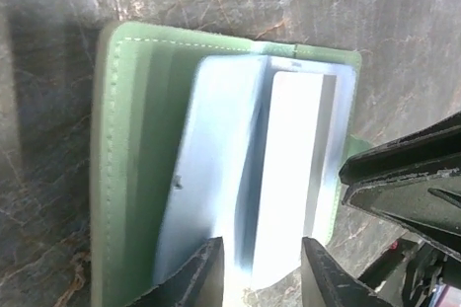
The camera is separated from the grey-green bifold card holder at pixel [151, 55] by 119 millimetres.
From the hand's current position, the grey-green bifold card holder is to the left.
